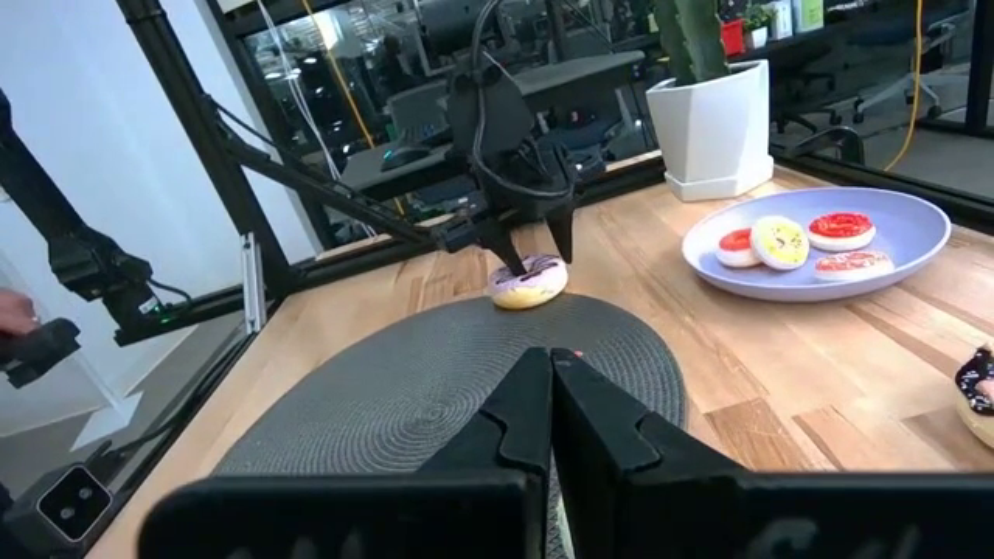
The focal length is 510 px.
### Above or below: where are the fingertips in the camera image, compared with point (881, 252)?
Below.

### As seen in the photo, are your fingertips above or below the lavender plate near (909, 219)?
Below.

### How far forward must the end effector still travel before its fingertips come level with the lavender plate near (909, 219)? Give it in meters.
0.309 meters.

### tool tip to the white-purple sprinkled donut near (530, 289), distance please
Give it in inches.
15.0 inches.

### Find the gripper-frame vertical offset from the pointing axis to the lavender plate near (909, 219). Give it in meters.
0.041 meters down.

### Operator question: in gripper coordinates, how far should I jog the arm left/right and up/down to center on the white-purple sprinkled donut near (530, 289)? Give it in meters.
0.012 meters right, 0.124 meters down.

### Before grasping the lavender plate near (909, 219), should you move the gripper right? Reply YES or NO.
YES.

